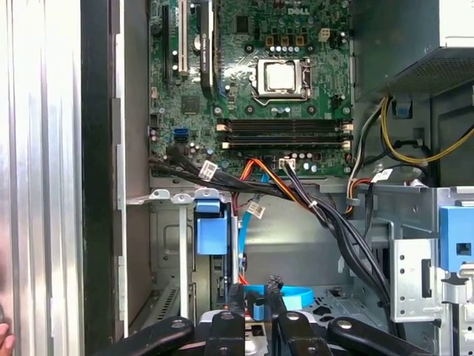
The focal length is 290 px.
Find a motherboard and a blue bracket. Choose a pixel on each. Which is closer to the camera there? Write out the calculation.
Motherboard: pixel (250, 78), depth ≈ 35.2 cm
Blue bracket: pixel (456, 219), depth ≈ 20.5 cm
Comparison: 20.5 < 35.2
Closer to the camera: blue bracket
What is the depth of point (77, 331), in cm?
36.7
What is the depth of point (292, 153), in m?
0.348
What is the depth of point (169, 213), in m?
0.364
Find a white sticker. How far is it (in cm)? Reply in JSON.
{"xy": [206, 173], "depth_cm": 28.4}
